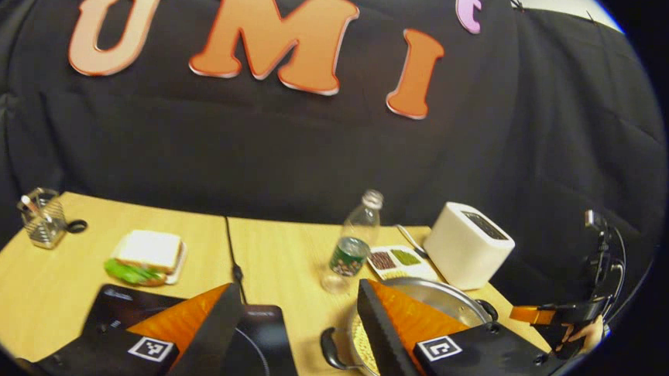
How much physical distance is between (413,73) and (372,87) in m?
0.148

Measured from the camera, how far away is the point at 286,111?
1.790 ft

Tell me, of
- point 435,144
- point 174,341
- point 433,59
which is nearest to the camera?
point 174,341

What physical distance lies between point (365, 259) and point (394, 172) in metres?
0.441

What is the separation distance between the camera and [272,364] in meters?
0.217

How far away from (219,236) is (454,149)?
0.792m

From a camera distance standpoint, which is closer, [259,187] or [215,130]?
[215,130]

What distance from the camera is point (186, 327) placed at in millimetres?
79

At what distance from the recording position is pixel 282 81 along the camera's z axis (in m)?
0.505

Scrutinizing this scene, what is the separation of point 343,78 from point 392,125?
8.23 inches

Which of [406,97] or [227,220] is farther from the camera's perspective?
[406,97]

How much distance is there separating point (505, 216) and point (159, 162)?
3.835 ft

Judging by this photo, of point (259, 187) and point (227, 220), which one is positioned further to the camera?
point (259, 187)

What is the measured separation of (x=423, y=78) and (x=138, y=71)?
75.1 centimetres

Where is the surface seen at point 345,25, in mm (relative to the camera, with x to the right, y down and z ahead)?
(46, -444, 483)

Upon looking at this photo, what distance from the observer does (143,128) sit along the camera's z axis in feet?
1.431

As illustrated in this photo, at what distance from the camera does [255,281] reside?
386 mm

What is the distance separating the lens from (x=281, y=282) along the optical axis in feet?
1.329

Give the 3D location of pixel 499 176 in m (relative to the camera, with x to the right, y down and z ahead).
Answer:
(0.678, -0.046, 0.843)

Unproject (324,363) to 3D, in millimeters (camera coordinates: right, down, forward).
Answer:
(-1, 276, 262)

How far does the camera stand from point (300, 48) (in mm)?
477

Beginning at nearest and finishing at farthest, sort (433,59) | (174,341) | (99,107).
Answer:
(174,341)
(99,107)
(433,59)

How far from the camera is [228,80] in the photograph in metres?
0.461
